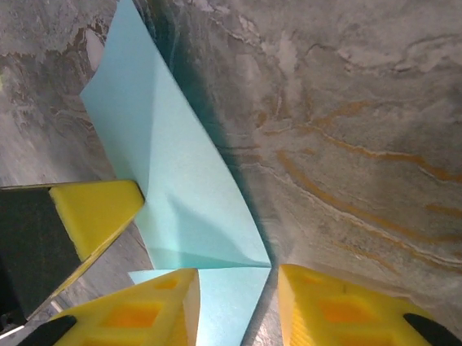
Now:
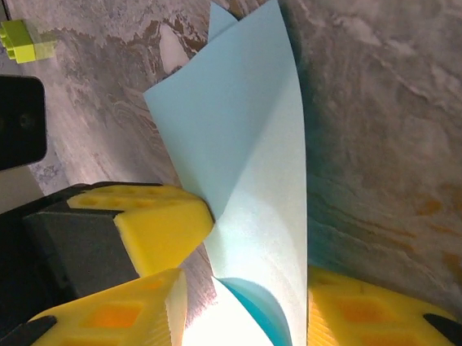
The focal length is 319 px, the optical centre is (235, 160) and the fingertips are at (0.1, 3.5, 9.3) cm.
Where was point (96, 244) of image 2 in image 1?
[30, 219]
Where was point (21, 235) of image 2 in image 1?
out of view
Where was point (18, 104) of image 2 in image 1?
out of view
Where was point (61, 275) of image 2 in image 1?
out of view
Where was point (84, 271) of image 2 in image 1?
[18, 251]
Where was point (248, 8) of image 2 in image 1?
[140, 3]
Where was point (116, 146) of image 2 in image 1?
[60, 158]
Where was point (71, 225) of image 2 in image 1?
[5, 201]
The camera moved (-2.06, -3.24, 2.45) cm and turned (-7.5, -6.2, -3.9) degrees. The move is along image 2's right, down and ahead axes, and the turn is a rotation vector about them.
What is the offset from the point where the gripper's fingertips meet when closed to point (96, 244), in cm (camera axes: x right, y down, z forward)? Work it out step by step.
In image 1: (30, 219)
Lens distortion: small
Without the rotation = (30, 219) rotated by (7.5, 6.2, 3.9) degrees = (76, 162)
Disparity in y = 162 - 244 = -82 px
Pixels from centre = 162 - 160 = 2 px
Depth = (focal length · move down - pixels from centre · move ahead) / disparity = (319 · (-3.24) - 2 · 2.45) / (-82) = (-1033.56 - 4.9) / (-82) = -1038.46 / (-82) = 12.7 cm
Right of the camera = (x - centre x) · depth / focal length = (96 - 235) · 12.7 / 319 = -5.5 cm
Down from the camera = (y - centre y) · depth / focal length = (244 - 160) · 12.7 / 319 = 3.3 cm
Offset = (right, down, depth) - fingertips = (-5.5, 3.3, 12.7) - (0.1, 3.5, 9.3) = (-5.6, -0.2, 3.4) cm
Between the fingers? no
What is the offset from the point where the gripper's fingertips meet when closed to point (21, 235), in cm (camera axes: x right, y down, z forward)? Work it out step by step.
In image 1: out of view, so can't triangulate
Depth ≈ 13.4 cm
Right of the camera = (x - centre x) · depth / focal length = (21 - 235) · 13.4 / 319 = -9.0 cm
Down from the camera = (y - centre y) · depth / focal length = (235 - 160) · 13.4 / 319 = 3.2 cm
Offset = (right, down, depth) - fingertips = (-9.0, 3.2, 13.4) - (0.1, 3.5, 9.3) = (-9.1, -0.3, 4.1) cm
Between the fingers? no
